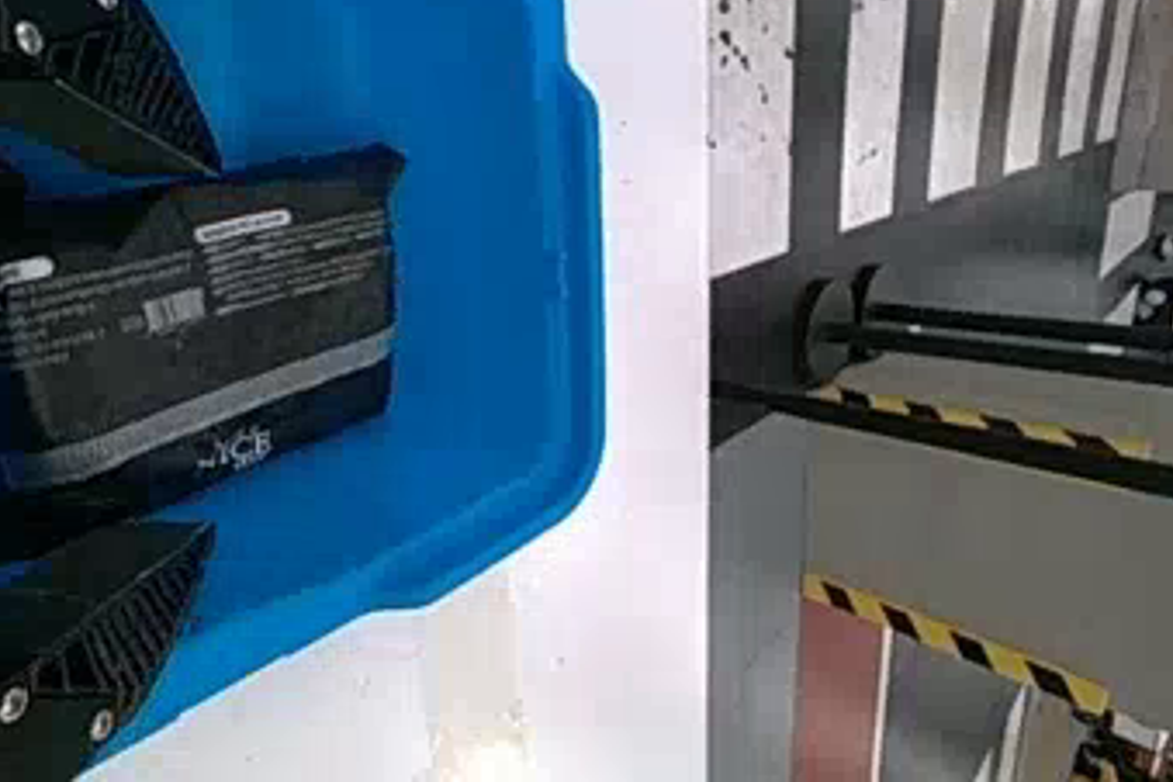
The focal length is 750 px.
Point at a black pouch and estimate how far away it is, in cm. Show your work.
Position in the image: (181, 302)
Edge pixels: (140, 190), (190, 491)
Span in the image = sqrt((190 - 140)^2 + (491 - 190)^2) = 305 px
Actual span: about 7.0 cm
Depth = focal length * actual span / span in the image = 750 * 7.0 / 305 = 17.2 cm
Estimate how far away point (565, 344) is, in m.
0.211
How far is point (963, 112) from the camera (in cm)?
280.3
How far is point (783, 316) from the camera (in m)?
2.093
